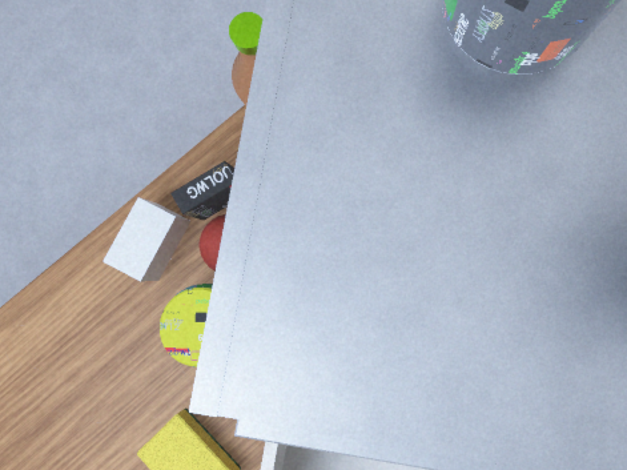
Give the depth of the box at x=205, y=192 relative to the camera. Tell me briefly.
Depth: 28.7 inches.
What's the depth of the block at x=147, y=241 in this frame? Tell me briefly.
About 29.9 inches from the camera.
camera to the sponge at x=189, y=462 distance pls
Tell me briefly.
Its depth is about 30.2 inches.
What's the spatial distance between the block at x=147, y=241 and the surface at x=195, y=341? Tell me briefly.
Somewhere around 5.9 inches.
Which is nearer to us in this shot, the surface at x=195, y=341 or the surface at x=518, y=51? Tell me briefly.
Looks like the surface at x=518, y=51.
